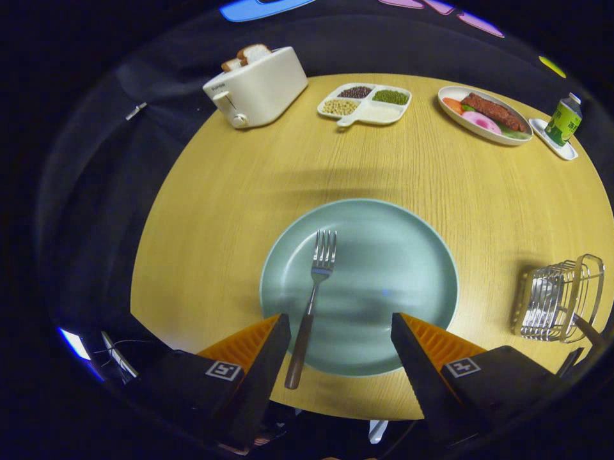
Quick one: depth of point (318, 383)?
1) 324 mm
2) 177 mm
2)
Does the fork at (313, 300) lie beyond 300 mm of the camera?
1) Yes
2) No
2)
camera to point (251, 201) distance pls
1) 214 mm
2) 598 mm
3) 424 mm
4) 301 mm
4)
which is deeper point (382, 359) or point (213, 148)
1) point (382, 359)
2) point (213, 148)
2)
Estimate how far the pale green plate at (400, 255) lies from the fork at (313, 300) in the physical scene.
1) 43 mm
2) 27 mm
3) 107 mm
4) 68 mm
3)
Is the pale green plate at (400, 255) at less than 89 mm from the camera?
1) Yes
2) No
2)
